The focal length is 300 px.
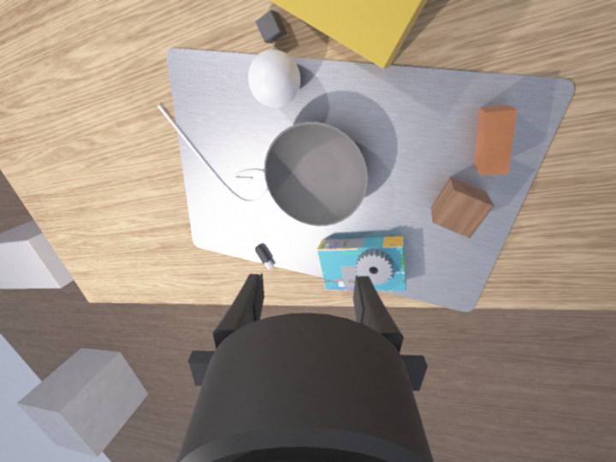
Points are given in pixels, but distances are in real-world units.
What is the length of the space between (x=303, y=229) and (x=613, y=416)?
7.074ft

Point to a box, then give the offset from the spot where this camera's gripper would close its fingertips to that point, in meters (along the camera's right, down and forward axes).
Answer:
[346, 257], offset (0.062, 0.011, 0.317)

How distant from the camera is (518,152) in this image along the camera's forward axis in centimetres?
37.8

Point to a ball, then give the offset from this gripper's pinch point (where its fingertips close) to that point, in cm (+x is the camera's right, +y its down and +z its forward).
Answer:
(274, 78), offset (-4.1, -21.3, 19.3)

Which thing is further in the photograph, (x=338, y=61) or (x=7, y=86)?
(x=7, y=86)

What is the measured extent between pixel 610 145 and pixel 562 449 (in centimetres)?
231.9

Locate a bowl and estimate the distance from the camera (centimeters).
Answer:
(316,174), 46.6 centimeters

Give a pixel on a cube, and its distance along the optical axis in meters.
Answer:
[460,207], 0.379 meters

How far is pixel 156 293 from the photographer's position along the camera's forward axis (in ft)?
2.416

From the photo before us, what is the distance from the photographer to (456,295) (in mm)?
497

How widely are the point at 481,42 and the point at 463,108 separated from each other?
69 mm

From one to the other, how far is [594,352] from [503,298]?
1.514 meters

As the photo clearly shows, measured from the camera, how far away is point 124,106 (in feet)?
1.698

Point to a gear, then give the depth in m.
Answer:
[377,261], 0.451 m

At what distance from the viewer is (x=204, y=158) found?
1.694ft

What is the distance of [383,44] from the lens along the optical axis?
299 mm

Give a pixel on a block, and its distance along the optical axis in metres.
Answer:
(494, 139), 0.342 metres

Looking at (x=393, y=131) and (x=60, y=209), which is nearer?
(x=393, y=131)

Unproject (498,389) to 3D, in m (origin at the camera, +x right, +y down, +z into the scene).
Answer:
(1.087, 0.906, 1.724)

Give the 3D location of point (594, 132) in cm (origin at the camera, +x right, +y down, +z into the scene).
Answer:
(33.1, -11.4, 34.9)

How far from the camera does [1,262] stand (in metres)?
1.333

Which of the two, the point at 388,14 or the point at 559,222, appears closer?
the point at 388,14

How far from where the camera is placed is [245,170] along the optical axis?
0.501 meters
